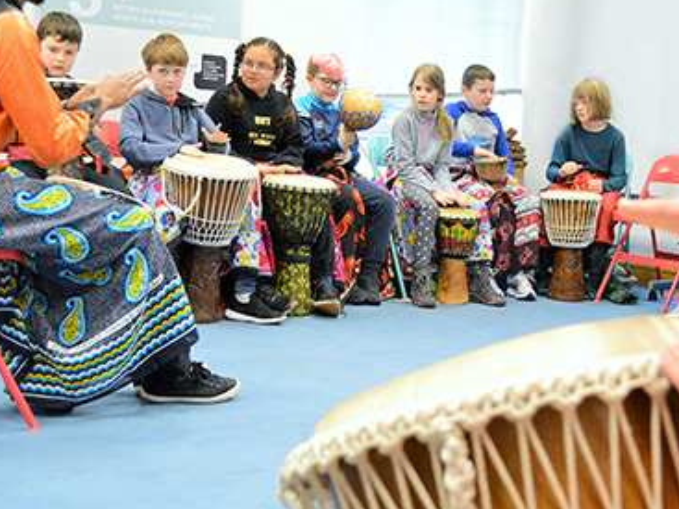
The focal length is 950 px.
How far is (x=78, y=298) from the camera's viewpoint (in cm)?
252

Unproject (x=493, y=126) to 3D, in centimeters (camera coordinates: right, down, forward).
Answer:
(91, -76, 556)

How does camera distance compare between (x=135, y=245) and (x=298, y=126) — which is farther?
(x=298, y=126)

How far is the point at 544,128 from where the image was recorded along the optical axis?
21.8 ft

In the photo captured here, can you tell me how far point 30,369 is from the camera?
2.54 metres

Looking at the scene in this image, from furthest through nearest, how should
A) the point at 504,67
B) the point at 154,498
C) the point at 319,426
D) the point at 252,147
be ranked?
the point at 504,67
the point at 252,147
the point at 154,498
the point at 319,426

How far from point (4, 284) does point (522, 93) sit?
472 cm

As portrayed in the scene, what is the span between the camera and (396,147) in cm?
510

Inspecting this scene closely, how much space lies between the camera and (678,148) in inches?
245

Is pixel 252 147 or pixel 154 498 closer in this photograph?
pixel 154 498

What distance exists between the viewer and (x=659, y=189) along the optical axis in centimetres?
617

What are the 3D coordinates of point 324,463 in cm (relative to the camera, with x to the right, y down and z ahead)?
(-1, 16, 74)

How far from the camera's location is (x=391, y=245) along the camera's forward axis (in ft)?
16.6

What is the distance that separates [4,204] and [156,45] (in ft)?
6.62

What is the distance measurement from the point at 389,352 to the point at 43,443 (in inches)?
60.6

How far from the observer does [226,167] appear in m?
3.74

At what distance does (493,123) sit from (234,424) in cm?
349

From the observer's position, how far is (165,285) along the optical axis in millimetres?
2539

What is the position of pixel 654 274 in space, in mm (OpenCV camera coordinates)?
(2126, 140, 6245)

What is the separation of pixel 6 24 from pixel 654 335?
2.03m

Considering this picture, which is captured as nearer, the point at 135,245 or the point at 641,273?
the point at 135,245

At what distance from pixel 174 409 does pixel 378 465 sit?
6.61 feet

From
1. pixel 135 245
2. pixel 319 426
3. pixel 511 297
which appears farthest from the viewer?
pixel 511 297
